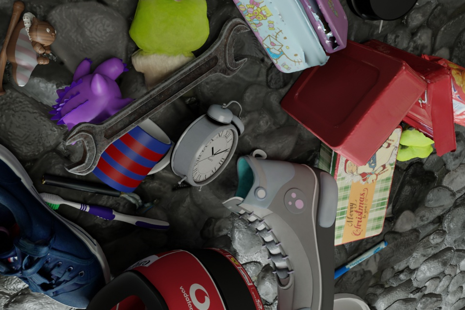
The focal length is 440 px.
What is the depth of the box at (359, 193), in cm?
68.7
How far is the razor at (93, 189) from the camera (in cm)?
57.3
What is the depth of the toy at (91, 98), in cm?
48.4
